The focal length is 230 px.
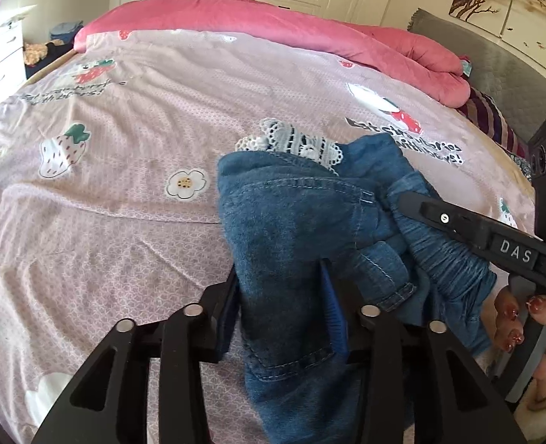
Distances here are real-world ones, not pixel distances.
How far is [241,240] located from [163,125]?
17.3 cm

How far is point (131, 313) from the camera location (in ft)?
0.338

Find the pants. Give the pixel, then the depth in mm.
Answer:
(298, 242), 110 mm

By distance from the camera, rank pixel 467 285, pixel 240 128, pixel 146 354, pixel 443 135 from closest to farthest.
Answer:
pixel 146 354, pixel 467 285, pixel 240 128, pixel 443 135

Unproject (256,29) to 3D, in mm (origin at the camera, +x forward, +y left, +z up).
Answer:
(450, 46, 496)

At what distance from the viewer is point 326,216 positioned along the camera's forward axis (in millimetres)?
121

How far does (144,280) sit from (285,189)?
0.312ft

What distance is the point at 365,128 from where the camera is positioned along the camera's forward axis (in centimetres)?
28.1

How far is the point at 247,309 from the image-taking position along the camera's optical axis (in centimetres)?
9.3

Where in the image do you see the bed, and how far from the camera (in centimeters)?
(109,216), 13.6 centimeters

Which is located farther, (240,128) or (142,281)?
(240,128)

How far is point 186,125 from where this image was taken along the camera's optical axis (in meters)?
0.209

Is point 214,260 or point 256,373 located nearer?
point 256,373

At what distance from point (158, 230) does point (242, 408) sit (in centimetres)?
11.7

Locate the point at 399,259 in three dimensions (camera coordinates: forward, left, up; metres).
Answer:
(0.124, -0.076, -0.023)

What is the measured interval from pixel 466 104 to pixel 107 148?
4.310 feet

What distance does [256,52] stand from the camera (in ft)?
1.271

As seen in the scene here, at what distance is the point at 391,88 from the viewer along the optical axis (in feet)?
1.464

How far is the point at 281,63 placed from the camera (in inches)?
14.54
